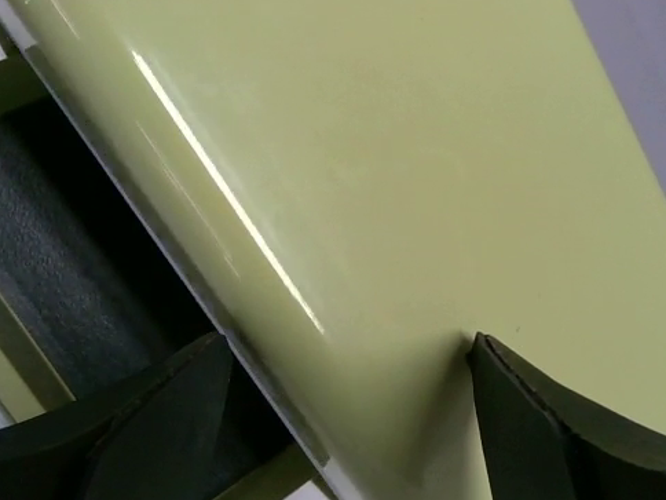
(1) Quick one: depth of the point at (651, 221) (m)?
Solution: About 0.175 meters
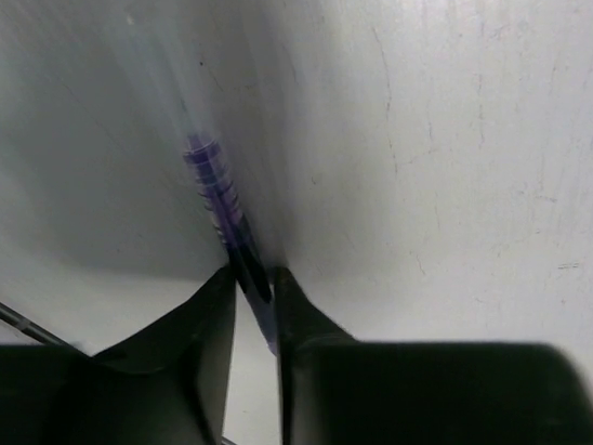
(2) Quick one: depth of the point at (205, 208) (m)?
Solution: About 0.121 meters
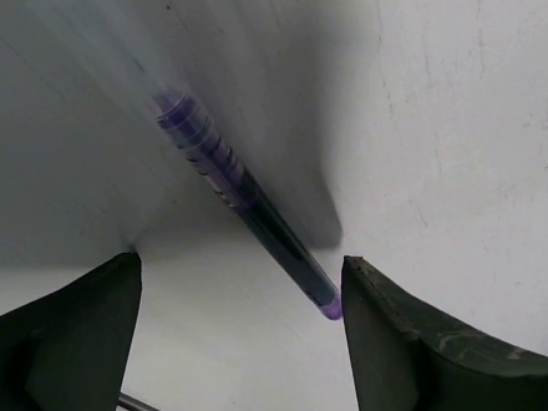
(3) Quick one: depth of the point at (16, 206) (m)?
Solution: About 0.124 meters
